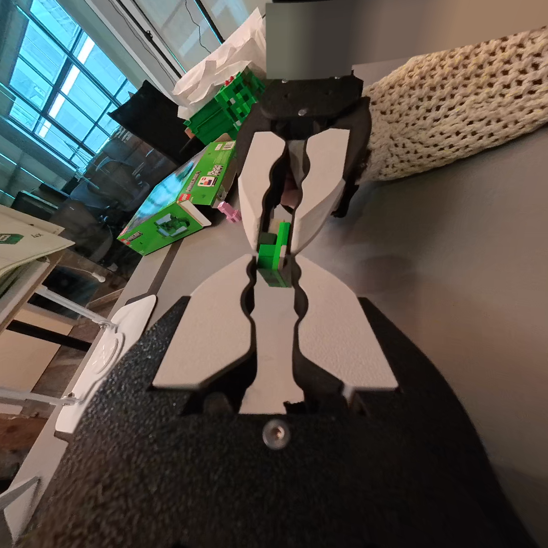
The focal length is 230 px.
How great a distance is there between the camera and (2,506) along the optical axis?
291mm

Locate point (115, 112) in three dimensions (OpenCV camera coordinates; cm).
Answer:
(-79.7, -81.2, 115.6)

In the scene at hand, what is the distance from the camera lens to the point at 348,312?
0.287 ft

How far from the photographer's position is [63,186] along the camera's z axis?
4753 mm

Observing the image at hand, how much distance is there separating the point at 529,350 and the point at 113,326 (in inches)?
22.45

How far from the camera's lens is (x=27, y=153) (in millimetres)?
4428

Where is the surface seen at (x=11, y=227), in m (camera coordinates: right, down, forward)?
(-0.419, -0.075, 0.368)

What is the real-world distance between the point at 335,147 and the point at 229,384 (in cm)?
15.0

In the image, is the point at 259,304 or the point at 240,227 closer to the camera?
the point at 259,304

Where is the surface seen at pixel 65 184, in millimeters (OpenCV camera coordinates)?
(-4323, -1858, 4760)

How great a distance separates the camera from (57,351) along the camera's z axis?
2904mm

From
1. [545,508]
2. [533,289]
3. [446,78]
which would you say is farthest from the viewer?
[446,78]

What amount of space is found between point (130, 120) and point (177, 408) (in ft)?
5.19

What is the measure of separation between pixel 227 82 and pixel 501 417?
505 mm

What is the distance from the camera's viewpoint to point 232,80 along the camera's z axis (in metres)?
0.36

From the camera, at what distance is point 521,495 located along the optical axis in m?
0.10

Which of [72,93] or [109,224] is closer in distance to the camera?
[109,224]

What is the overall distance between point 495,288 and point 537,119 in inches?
5.37

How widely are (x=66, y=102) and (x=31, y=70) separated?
0.48m

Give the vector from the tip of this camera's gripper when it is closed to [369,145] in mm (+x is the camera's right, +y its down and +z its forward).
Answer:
(89, -111, 71)

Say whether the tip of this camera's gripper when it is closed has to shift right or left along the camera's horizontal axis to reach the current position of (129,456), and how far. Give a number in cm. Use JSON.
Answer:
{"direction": "left", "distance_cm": 2.9}

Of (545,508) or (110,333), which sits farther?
(110,333)

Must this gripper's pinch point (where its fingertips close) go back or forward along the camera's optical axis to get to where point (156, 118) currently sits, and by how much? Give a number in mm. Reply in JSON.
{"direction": "forward", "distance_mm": 1166}

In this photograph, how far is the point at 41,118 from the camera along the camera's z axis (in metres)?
4.16

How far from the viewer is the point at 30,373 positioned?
8.748ft

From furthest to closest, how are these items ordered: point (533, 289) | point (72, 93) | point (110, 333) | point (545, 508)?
point (72, 93), point (110, 333), point (533, 289), point (545, 508)

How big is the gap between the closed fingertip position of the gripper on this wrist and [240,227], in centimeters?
27.2
